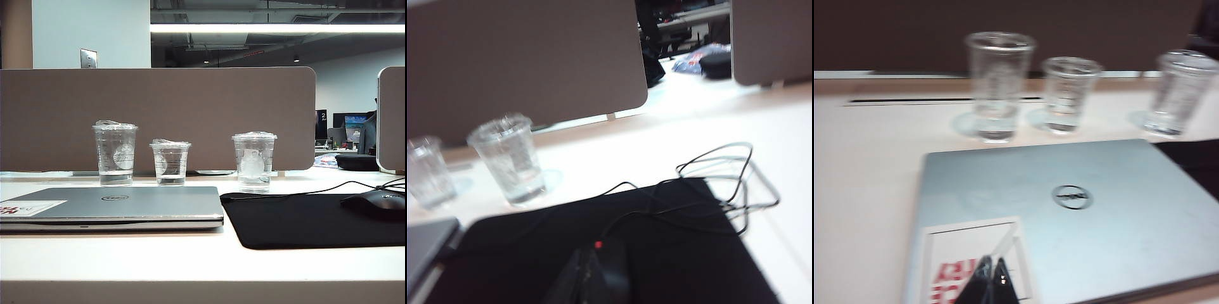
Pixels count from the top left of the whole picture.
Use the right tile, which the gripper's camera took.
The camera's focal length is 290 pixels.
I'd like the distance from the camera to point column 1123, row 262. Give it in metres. roughly 0.246 m
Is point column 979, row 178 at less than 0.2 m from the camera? no
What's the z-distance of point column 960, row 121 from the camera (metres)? roughly 0.495 m
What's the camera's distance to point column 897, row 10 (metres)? roughly 0.577 m
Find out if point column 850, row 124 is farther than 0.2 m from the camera yes
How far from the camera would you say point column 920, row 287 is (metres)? roughly 0.215 m
